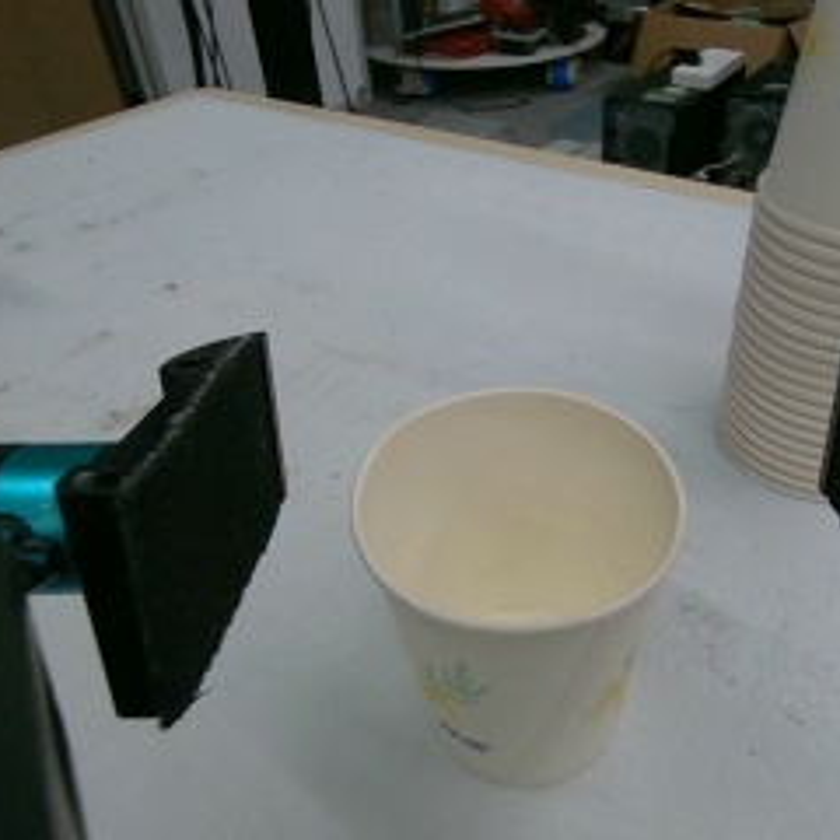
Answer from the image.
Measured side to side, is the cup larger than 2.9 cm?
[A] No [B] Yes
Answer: B
